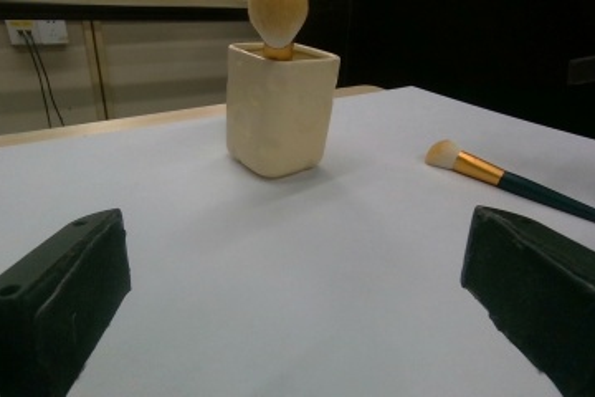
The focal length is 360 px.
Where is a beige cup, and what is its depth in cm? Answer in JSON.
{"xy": [280, 90], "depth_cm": 28.9}
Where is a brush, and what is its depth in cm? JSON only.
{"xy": [448, 157], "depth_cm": 37.9}
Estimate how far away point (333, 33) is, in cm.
145.4
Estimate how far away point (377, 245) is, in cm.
26.6
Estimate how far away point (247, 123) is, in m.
0.32
